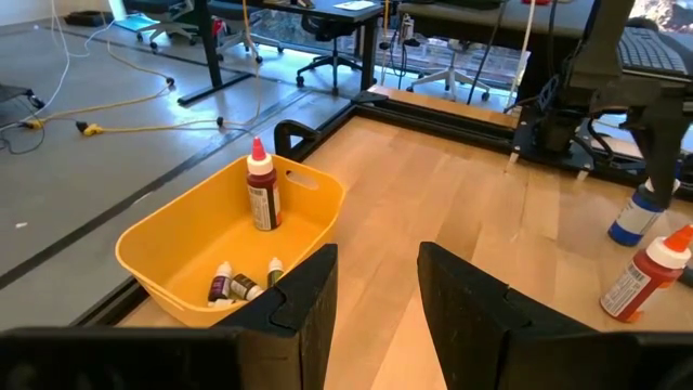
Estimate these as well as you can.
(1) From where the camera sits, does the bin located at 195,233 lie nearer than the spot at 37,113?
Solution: Yes
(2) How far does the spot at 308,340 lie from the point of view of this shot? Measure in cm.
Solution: About 6.0cm.
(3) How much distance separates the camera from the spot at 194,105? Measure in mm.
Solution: Roughly 2704mm.
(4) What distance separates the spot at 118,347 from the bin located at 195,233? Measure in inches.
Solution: Roughly 15.2in in a straight line.
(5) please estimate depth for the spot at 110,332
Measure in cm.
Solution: The camera is 3.4cm from the spot at 110,332.
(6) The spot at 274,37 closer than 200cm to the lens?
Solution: No
